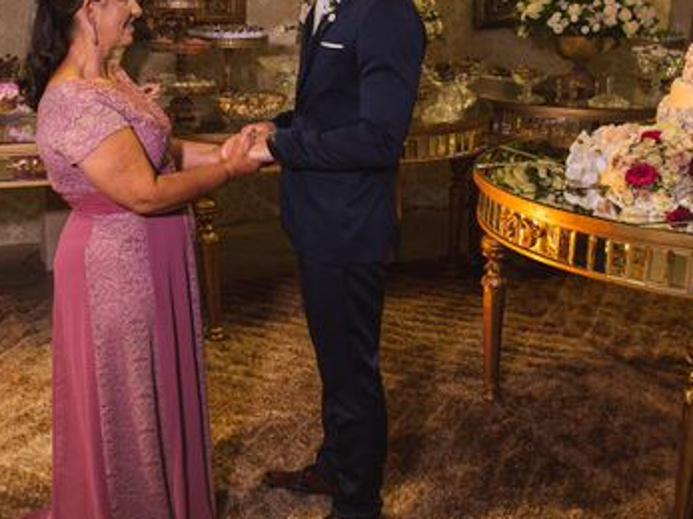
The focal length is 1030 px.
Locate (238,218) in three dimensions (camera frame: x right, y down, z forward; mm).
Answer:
(-750, -284, 7084)

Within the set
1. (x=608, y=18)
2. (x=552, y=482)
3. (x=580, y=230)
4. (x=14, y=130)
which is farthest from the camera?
(x=608, y=18)

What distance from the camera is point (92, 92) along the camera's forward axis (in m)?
2.61

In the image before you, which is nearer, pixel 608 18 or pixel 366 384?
pixel 366 384

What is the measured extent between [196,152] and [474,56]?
4.71 m

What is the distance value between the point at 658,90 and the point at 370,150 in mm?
3797

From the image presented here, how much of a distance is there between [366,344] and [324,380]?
0.78 ft

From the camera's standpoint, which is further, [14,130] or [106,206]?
[14,130]

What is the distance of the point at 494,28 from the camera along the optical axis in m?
7.54

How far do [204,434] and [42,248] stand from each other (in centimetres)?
335

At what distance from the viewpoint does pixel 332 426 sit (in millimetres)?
3356

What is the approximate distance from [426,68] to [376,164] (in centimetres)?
342

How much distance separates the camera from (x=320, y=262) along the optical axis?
299 centimetres

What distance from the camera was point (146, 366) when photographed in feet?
9.34

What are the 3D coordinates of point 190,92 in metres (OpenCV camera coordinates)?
(-0.78, -0.83, 5.04)

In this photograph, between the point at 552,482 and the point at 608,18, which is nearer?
the point at 552,482

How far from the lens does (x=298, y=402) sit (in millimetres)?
4365

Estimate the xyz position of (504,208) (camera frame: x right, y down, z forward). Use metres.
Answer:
(0.54, -0.18, 3.58)

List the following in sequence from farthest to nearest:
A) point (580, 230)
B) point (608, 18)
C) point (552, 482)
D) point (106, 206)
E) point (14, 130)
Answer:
point (608, 18)
point (14, 130)
point (552, 482)
point (580, 230)
point (106, 206)

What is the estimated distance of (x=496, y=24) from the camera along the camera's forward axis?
24.5 ft

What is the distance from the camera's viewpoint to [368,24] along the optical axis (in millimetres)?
2735

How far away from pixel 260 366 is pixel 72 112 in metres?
2.31

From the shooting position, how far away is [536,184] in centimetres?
362
